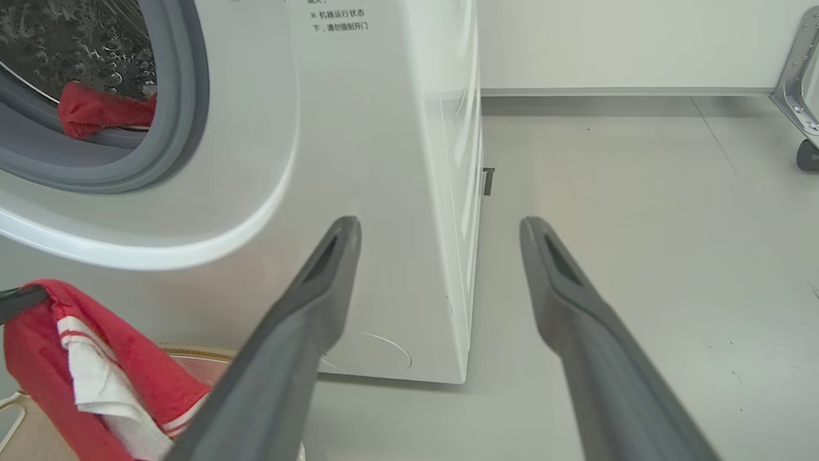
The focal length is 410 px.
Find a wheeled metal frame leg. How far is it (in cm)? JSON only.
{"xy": [817, 153], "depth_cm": 62.8}
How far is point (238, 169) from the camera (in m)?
0.285
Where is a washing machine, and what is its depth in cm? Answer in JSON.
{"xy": [270, 7], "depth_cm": 20.4}
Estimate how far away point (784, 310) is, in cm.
48.1
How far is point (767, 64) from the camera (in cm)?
69.9
